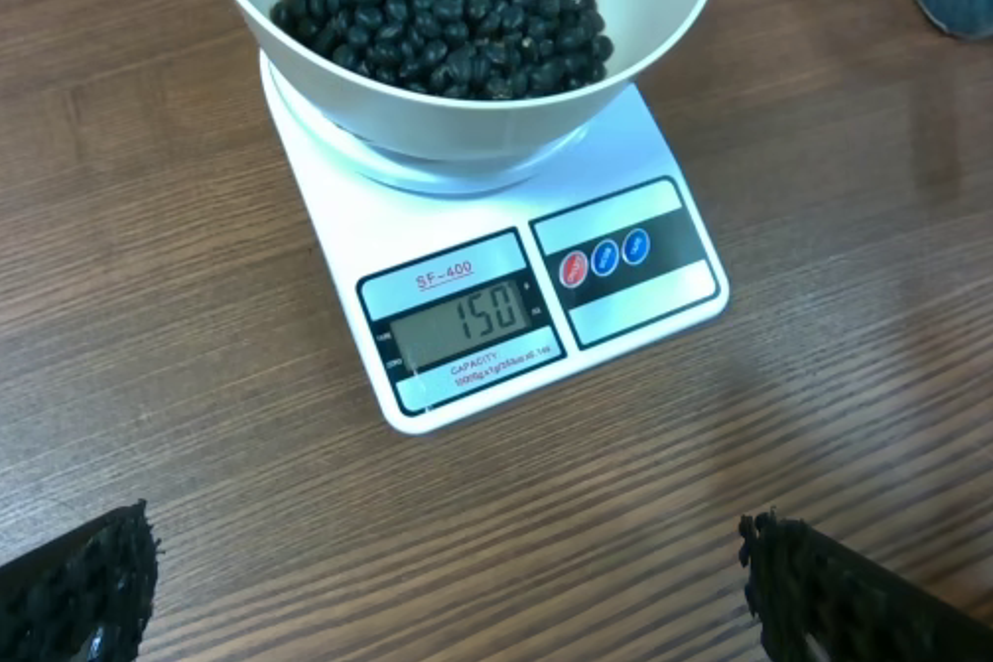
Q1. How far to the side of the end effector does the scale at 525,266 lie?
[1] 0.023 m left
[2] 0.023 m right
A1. [2] 0.023 m right

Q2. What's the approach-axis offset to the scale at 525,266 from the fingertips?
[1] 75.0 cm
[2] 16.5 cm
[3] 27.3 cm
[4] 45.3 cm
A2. [2] 16.5 cm

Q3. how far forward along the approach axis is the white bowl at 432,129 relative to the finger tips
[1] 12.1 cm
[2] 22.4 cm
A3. [1] 12.1 cm

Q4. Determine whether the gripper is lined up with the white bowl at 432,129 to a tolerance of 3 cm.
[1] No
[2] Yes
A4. [1] No

